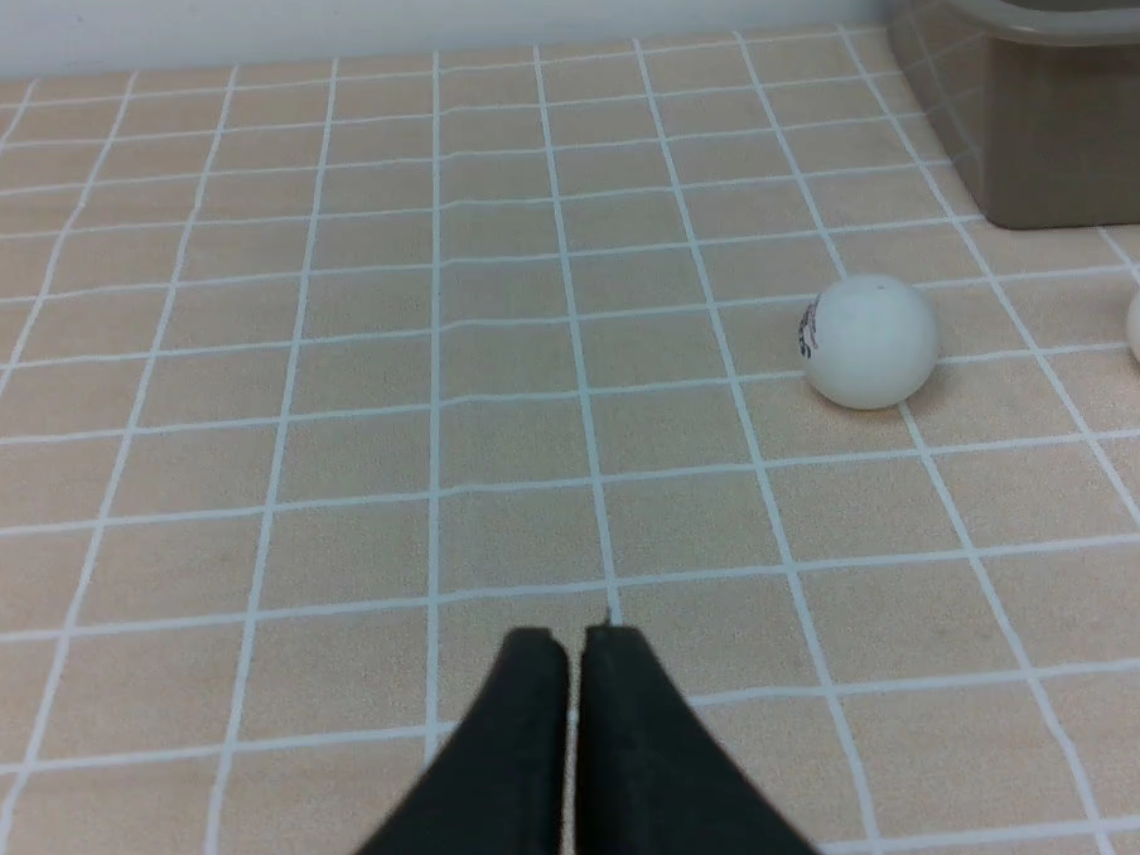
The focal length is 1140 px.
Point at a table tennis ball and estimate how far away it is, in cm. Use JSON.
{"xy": [872, 329], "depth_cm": 32.1}
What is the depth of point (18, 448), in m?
0.360
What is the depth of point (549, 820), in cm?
8.0
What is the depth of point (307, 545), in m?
0.321
